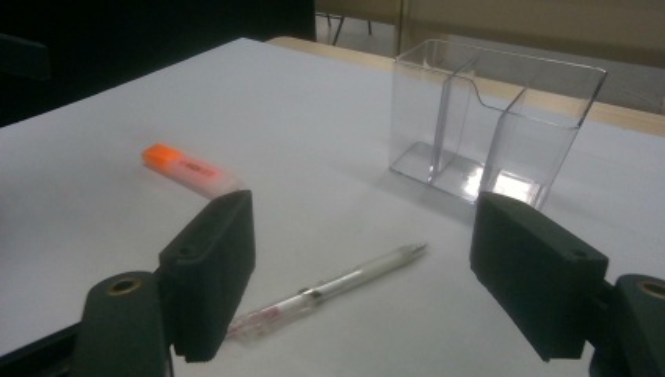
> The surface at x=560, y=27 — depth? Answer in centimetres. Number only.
137.9
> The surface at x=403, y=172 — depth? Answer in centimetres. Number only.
30.5
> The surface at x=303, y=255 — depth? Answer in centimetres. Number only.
24.9
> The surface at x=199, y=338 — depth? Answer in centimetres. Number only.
6.8
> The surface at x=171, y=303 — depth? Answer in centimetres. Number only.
6.5
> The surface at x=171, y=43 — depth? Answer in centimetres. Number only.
86.2
